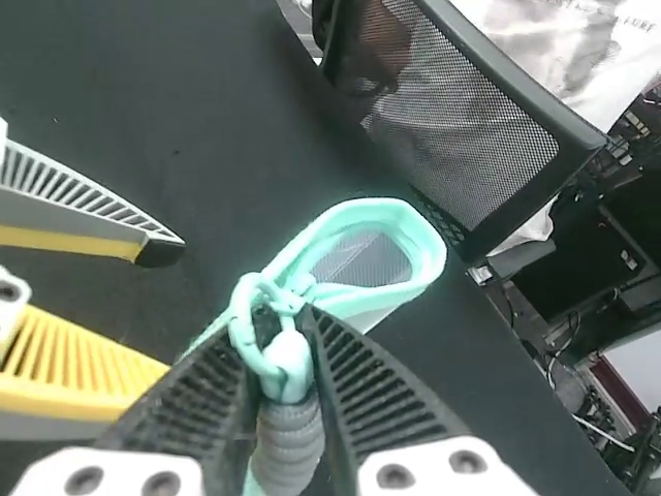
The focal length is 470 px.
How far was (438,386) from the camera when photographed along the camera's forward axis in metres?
0.419

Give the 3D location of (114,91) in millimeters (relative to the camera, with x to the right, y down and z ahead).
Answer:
(-195, -138, 438)

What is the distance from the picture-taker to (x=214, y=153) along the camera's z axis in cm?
45.1

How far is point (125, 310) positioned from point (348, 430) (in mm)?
286

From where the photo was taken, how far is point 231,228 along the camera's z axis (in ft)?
1.353

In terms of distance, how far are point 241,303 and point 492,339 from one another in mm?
419

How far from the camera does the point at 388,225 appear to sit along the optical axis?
16.2 cm

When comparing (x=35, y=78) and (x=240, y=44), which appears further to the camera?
(x=240, y=44)

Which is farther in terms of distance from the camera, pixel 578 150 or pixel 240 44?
pixel 240 44

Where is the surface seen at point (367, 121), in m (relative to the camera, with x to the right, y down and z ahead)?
(0.056, -0.155, 0.611)

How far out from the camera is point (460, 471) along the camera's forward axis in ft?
0.256

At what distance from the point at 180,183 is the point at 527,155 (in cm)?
33.7

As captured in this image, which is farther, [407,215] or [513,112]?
[513,112]

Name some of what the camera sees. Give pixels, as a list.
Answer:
- mint zipper cord (278,362)

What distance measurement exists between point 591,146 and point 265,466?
1.377 feet

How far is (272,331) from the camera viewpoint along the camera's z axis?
124 millimetres

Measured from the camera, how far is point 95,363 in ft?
0.406

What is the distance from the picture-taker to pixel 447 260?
0.519 meters
